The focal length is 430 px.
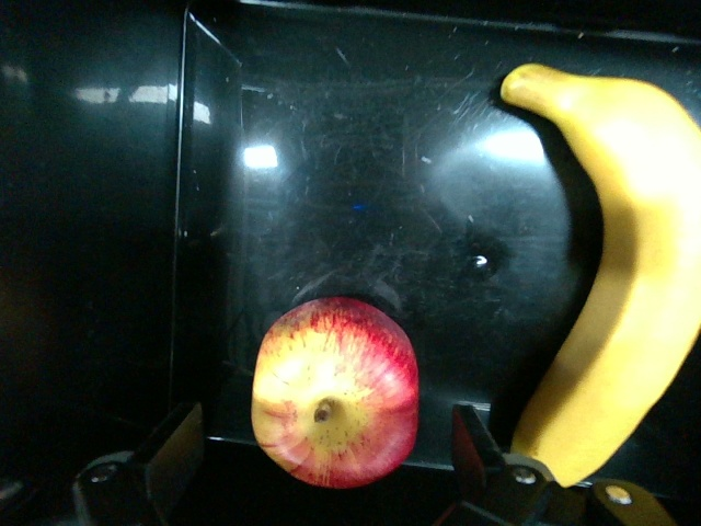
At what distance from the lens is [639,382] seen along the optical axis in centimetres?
16.8

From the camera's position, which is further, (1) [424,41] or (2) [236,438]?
(2) [236,438]

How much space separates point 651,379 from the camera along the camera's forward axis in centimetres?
16.7

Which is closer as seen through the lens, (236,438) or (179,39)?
(179,39)

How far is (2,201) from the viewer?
0.378 feet

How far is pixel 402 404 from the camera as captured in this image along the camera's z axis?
0.152m

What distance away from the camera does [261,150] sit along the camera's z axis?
0.201 m

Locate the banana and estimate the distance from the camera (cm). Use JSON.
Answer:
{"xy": [624, 285], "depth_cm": 17.1}

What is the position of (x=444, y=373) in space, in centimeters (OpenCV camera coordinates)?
(4.6, 5.3, 21.5)

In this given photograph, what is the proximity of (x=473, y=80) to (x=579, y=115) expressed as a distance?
49mm

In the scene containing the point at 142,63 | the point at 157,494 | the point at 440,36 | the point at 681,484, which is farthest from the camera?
the point at 681,484

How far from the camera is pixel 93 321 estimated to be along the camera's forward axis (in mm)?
156

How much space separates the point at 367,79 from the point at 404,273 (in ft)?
0.301

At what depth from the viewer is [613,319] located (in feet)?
0.566

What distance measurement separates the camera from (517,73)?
178 millimetres

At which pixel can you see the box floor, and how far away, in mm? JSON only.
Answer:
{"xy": [362, 196], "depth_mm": 203}

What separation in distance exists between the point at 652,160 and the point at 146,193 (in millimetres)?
203

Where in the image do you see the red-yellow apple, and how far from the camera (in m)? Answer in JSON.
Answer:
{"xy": [334, 390], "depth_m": 0.151}

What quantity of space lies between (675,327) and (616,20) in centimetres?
12.8

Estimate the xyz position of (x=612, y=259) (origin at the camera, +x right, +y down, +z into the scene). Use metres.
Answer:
(0.111, -0.004, 0.180)
